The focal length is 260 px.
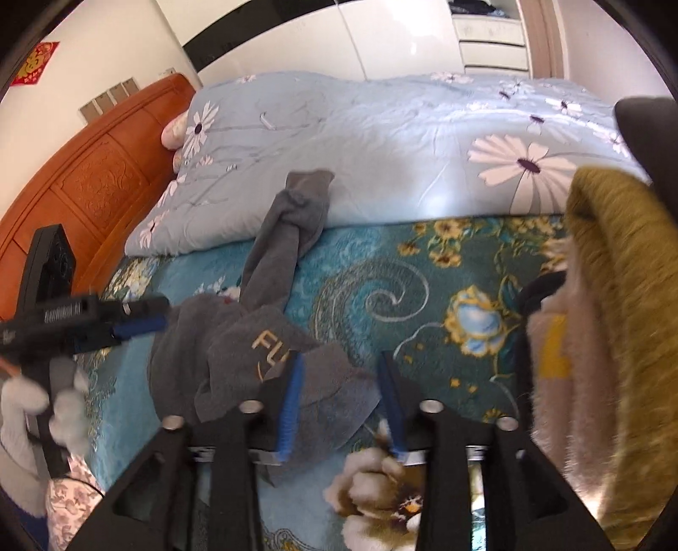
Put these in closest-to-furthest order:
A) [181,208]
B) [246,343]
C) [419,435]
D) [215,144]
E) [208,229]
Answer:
[419,435]
[246,343]
[208,229]
[181,208]
[215,144]

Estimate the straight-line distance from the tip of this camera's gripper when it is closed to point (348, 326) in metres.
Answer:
0.18

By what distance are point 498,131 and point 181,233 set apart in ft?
2.40

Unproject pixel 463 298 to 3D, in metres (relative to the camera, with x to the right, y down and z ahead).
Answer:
(0.145, 0.008, 0.276)

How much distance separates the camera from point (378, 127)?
1.713 ft

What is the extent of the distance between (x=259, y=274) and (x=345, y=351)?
17.1 centimetres

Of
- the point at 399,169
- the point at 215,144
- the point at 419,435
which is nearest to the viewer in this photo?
the point at 419,435

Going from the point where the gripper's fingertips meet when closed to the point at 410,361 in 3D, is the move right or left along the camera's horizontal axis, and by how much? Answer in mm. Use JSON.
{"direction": "right", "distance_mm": 74}

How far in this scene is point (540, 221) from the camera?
0.29m

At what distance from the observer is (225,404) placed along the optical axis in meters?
0.22

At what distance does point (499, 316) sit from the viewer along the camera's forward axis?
246 millimetres

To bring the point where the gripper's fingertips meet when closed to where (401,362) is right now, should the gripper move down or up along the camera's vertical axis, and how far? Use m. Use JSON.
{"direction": "down", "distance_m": 0.038}

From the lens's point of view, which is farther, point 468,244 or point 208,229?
point 208,229

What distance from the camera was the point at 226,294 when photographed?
43.0cm

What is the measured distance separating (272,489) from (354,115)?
2.935ft

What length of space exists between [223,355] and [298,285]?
0.16m

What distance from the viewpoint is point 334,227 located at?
0.42 metres

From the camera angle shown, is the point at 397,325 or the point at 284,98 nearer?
the point at 397,325

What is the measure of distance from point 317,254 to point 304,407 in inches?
9.44

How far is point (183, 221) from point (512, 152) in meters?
0.71

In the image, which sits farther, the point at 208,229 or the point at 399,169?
the point at 208,229

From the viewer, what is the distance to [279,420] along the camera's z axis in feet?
0.27

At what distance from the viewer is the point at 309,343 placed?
0.30 m

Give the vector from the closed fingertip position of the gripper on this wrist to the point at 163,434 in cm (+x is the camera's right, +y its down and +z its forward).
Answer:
(-5.8, 1.0, -6.8)

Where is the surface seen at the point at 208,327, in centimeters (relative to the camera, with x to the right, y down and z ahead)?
(-16.8, 4.7, 30.5)

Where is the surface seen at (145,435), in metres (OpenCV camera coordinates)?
(-0.326, 0.244, 0.298)

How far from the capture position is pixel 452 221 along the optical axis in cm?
34.4
